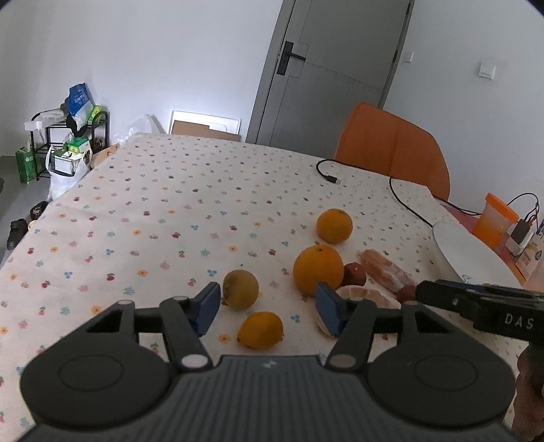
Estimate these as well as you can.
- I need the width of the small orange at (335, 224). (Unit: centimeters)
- 3.9 centimeters
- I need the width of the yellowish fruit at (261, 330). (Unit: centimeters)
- 2.8 centimeters
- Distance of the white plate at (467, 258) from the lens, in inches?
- 12.1 inches
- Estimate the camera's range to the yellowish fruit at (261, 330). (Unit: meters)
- 0.144 meters
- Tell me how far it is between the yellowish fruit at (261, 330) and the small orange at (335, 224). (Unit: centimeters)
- 14.9 centimeters
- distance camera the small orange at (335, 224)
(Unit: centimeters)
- 25.7 centimeters
